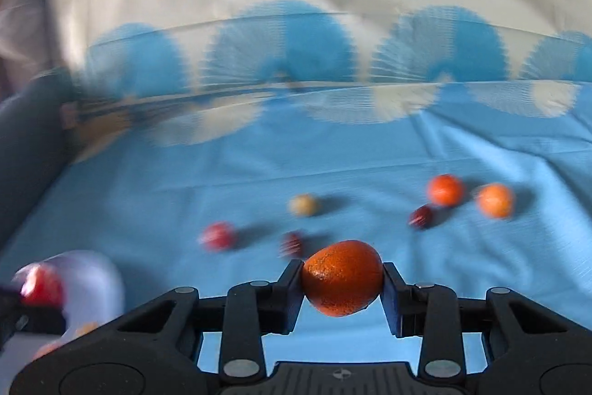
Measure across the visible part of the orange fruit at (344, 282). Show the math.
Actual span ≈ 2.7 cm
Edge pixels: (330, 245), (356, 311)
Span in pixels = √((356 − 330)² + (311 − 245)²) = 71 px
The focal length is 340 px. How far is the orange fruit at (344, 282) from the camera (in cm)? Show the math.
Depth = focal length × actual span ÷ span in pixels = 340 × 2.7 ÷ 71 = 12.9 cm
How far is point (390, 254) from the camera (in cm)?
32.3
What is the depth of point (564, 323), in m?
0.067
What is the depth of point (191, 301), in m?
0.084
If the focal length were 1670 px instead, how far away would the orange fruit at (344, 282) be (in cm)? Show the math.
Depth = focal length × actual span ÷ span in pixels = 1670 × 2.7 ÷ 71 = 63.5 cm
